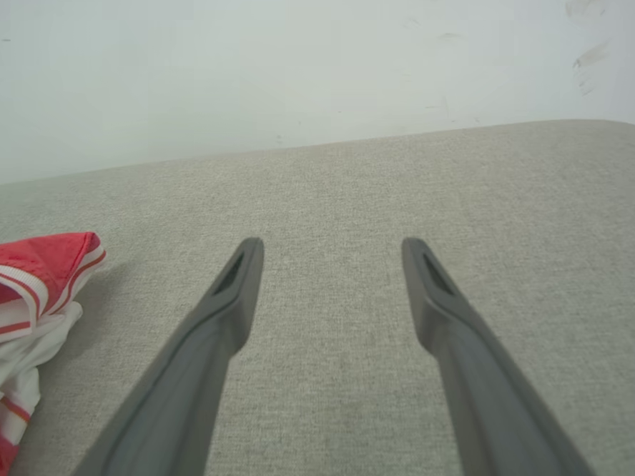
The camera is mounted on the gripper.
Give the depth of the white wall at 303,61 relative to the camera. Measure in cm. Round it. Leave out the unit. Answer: 50
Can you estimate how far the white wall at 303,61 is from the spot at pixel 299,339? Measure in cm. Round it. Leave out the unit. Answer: 44
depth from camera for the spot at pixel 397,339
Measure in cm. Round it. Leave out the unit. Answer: 19
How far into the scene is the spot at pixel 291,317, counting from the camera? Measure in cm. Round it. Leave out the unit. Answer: 21
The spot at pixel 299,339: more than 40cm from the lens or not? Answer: no
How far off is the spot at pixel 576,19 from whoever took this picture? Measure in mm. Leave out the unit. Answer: 446
